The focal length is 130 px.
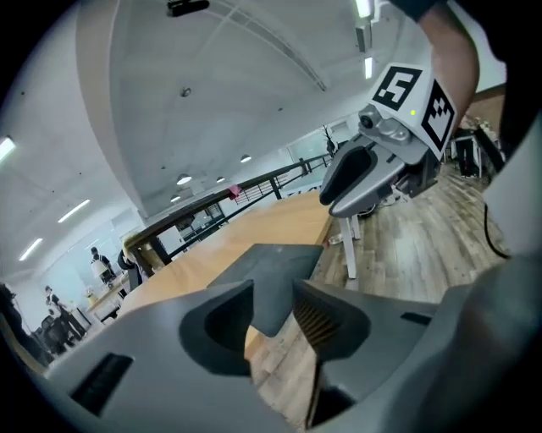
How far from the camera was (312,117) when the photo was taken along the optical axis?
4.187 m

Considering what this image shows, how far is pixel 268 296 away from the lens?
0.200 metres

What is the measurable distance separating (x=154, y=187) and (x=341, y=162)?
20.420 feet

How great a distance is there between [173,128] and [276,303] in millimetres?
4115

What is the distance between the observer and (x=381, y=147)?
0.111m

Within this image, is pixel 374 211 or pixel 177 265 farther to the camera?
pixel 374 211

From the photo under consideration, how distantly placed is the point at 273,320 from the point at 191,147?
5012mm

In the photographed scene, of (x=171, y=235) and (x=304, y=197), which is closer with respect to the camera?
(x=304, y=197)

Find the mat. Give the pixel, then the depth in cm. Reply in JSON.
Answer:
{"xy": [275, 258], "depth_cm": 29.7}

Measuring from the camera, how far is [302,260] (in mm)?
250

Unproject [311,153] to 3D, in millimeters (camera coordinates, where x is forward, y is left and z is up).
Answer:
(5277, -1826, 2861)

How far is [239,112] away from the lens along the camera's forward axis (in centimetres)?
306.7

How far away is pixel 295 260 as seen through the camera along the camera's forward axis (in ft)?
0.850

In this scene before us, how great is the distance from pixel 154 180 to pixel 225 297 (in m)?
5.874

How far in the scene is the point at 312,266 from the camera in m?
0.224

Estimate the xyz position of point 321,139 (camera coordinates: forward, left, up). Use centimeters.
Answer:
(476.1, -216.0, 328.5)

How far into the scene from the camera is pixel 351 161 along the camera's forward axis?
0.153 m

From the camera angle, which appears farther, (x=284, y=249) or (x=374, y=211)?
(x=374, y=211)
